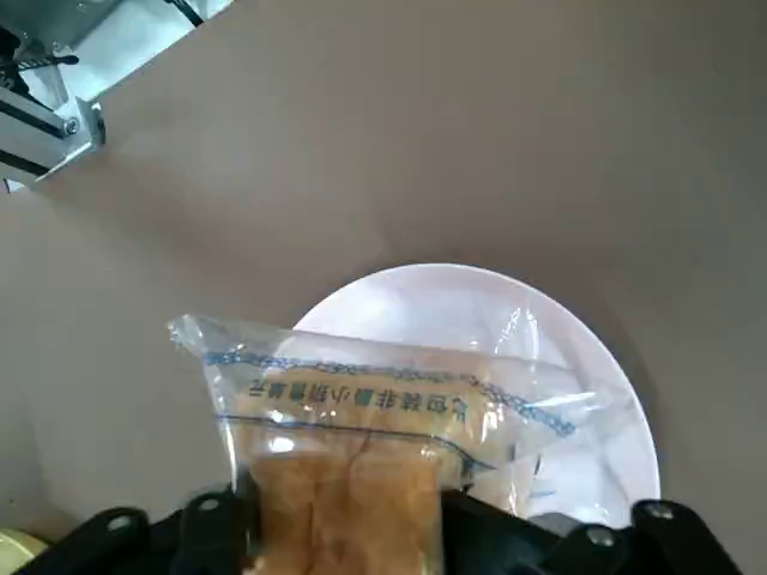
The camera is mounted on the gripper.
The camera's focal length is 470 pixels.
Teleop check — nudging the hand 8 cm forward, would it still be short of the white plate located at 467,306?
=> No
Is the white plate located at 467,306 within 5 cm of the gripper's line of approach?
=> No
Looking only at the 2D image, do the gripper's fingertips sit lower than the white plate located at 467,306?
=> Yes
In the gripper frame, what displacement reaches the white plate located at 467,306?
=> Right 4.6 cm; up 4.0 cm; forward 6.2 cm
